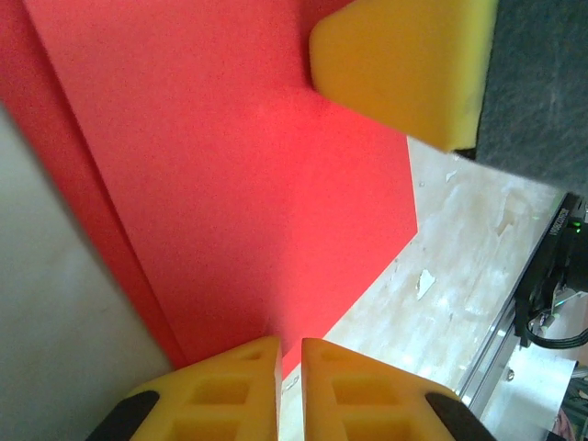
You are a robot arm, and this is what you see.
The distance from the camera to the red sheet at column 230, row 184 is 7.7 centimetres.
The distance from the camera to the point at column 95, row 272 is 6.1 centimetres.
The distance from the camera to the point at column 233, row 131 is 7.5 centimetres.
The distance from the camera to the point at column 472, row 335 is 21.9 centimetres.
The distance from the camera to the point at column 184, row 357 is 7.7 centimetres.
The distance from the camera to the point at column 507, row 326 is 27.8 centimetres.
